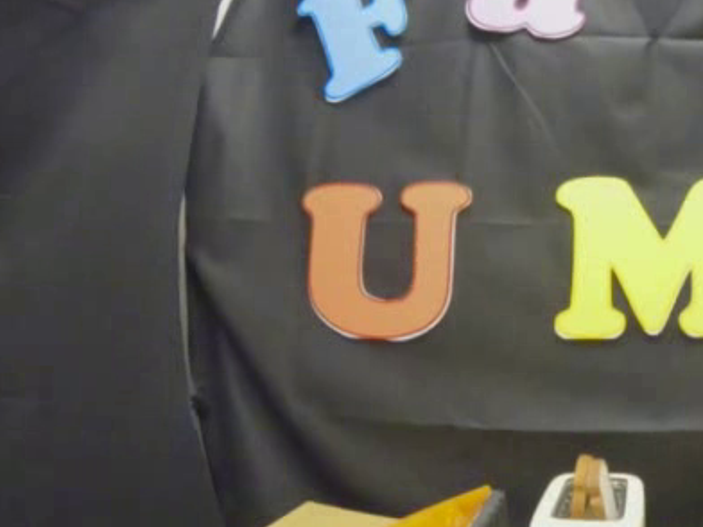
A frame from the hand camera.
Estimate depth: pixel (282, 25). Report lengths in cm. 126.6 cm
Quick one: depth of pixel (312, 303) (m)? 1.090 m
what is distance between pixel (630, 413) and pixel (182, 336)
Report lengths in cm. 86.5 cm
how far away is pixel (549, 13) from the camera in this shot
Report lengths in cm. 98.0 cm
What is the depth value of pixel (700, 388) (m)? 0.759 m
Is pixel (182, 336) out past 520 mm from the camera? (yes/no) yes
